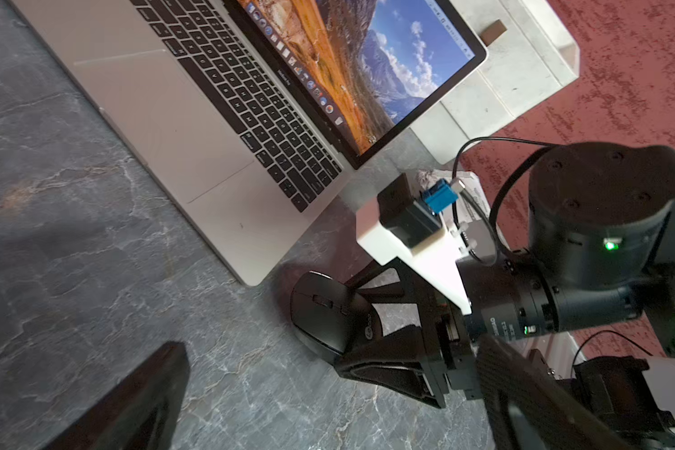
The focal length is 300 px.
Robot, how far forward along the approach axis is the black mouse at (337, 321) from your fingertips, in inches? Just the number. 4.2
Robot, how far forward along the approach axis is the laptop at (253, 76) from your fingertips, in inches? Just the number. 12.5
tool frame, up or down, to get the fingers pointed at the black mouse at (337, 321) down
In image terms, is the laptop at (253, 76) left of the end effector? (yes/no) Yes.
